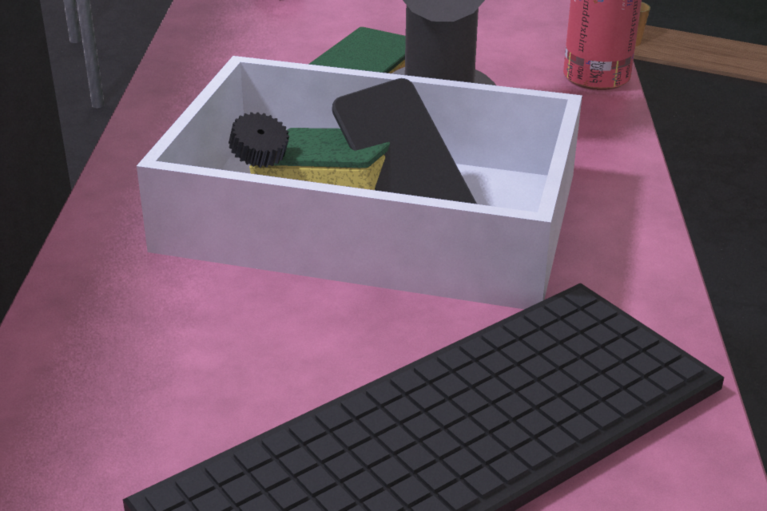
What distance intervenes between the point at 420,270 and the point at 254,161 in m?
0.159

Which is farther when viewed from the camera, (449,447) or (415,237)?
(415,237)

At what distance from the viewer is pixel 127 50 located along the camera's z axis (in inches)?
111.52

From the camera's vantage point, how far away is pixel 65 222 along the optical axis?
0.911 metres

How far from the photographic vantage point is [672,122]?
2534mm

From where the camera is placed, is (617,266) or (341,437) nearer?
(341,437)

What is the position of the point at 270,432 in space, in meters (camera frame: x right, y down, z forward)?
(-0.068, 0.106, 0.691)

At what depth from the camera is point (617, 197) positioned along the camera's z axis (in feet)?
3.112

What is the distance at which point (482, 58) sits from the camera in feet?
3.859

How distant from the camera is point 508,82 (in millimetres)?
1129

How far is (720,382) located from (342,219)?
27.8 cm

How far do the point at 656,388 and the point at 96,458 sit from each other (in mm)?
346

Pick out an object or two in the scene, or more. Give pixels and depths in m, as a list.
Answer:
- keyboard [462, 421]: 0.695 m

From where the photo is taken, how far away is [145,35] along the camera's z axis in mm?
2911

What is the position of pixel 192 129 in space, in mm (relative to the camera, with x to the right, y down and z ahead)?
(-149, -98, 901)

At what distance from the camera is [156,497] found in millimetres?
642

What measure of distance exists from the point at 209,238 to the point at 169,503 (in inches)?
10.36

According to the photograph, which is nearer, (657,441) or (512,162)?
(657,441)
